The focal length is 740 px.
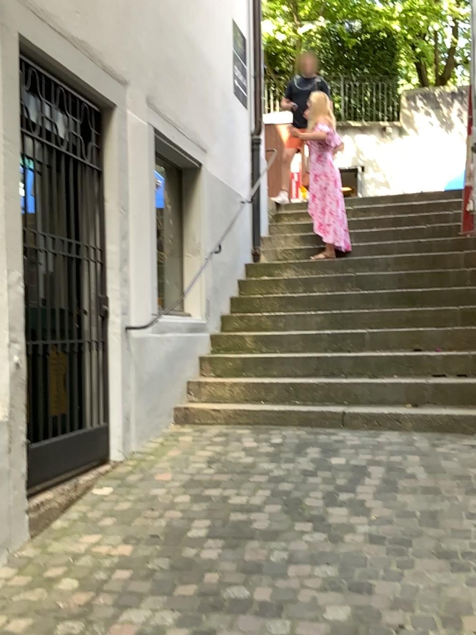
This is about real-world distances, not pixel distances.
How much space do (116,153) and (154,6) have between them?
122cm

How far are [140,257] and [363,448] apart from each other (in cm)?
186

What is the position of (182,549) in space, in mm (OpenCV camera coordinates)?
(-236, 995, 3158)

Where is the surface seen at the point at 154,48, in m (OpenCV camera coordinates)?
(-0.55, -1.80, 5.04)

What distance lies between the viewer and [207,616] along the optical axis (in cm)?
259

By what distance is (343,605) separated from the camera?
2600mm

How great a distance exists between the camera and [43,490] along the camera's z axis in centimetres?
368

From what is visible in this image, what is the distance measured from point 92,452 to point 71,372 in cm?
51

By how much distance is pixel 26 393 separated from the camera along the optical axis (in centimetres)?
357

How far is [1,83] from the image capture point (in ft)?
10.6

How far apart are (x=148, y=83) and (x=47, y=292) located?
5.83 feet

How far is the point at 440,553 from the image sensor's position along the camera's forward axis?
9.65ft

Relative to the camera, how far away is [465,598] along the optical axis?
2.58 metres

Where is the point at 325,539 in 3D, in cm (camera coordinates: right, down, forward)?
(38, 95, 316)

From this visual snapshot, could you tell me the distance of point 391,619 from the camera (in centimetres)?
248

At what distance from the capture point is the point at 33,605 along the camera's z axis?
9.13ft
